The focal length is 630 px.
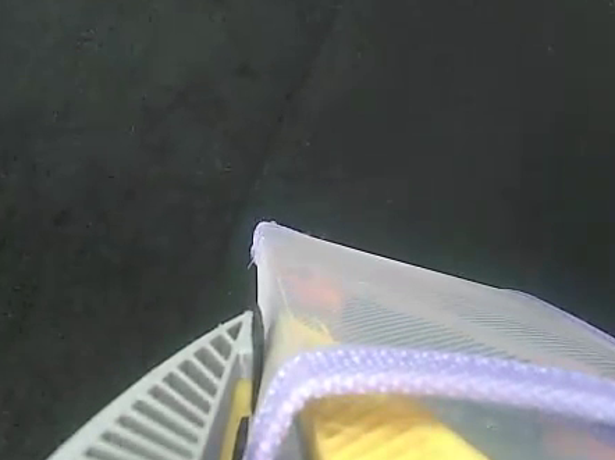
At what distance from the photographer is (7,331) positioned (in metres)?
0.262

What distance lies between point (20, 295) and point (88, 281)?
0.027 meters

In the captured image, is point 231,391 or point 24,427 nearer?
point 231,391

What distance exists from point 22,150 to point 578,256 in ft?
0.829

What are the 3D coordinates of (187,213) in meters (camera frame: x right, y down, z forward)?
(-0.052, -0.007, 0.276)

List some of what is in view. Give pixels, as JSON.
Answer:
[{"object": "pouch", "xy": [523, 371]}]

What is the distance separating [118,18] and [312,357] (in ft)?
0.741

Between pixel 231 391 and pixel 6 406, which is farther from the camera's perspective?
pixel 6 406

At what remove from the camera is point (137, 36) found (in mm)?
283

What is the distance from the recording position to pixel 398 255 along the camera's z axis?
28.6cm

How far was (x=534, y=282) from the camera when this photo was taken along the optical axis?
292 mm

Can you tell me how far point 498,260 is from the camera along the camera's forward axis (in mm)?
291

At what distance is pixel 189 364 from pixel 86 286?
0.167m

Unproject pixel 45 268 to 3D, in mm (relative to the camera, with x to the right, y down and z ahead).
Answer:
(-109, 16, 267)

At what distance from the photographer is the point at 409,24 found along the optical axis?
29.9 centimetres

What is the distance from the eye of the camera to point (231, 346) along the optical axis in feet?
0.412

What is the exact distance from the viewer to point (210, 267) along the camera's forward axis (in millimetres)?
275
